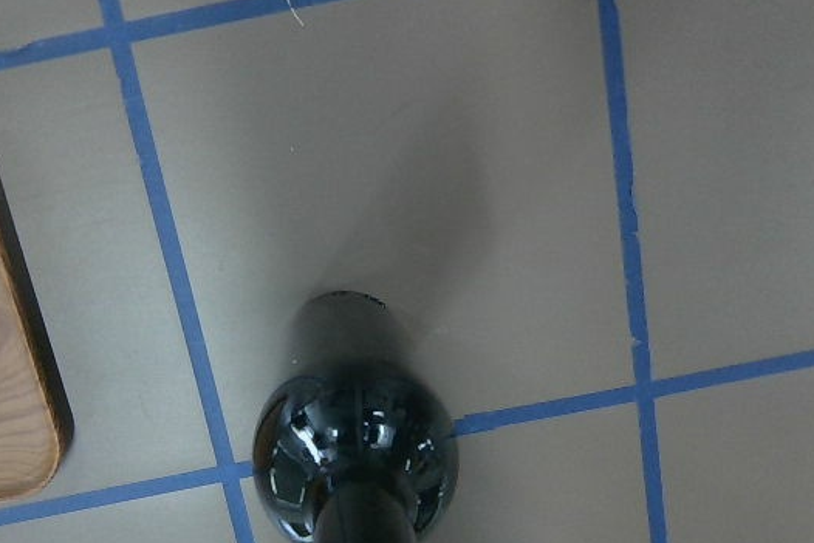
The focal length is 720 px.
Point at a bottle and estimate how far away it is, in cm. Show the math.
Pixel: (355, 447)
Opposite edges: (260, 495), (451, 495)
Apparent span = 451 − 260 = 191 px
True span ≈ 6.4 cm
Distance from the camera = focal length × true span ÷ apparent span = 720 × 6.4 ÷ 191 = 24.1 cm
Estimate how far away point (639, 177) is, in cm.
37.8
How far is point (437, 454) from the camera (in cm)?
23.8
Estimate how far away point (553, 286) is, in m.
0.39
